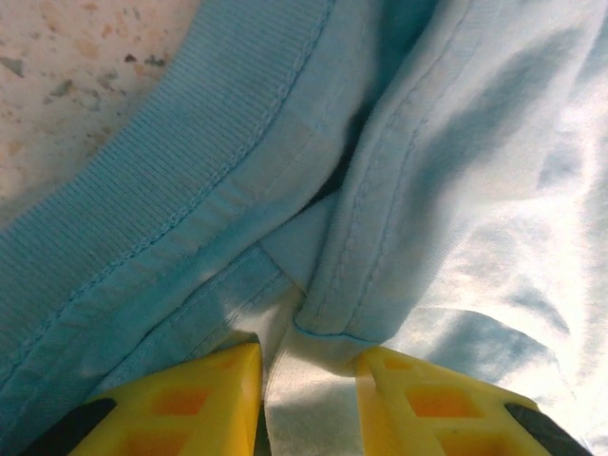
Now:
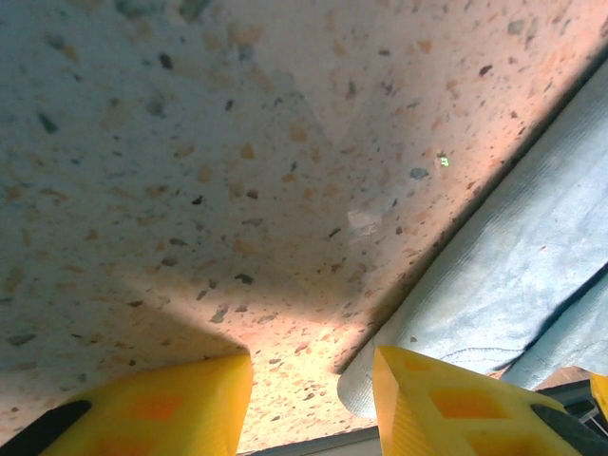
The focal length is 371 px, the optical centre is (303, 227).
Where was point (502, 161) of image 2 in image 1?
out of view
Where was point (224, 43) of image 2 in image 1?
out of view
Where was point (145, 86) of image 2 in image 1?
out of view
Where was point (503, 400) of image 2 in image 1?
on the gripper
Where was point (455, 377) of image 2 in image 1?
on the gripper
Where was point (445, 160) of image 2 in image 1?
out of view
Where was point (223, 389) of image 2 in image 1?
on the gripper
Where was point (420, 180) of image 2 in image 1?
out of view
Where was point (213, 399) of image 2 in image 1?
on the gripper
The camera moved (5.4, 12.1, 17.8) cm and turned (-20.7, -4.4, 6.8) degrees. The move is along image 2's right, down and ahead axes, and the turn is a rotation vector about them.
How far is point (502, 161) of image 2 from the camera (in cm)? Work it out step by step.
In image 1: out of view, so can't triangulate
Depth by eye ≈ 7.7 cm
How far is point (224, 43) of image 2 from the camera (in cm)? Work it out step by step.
In image 1: out of view, so can't triangulate
Depth by eye ≈ 4.2 cm
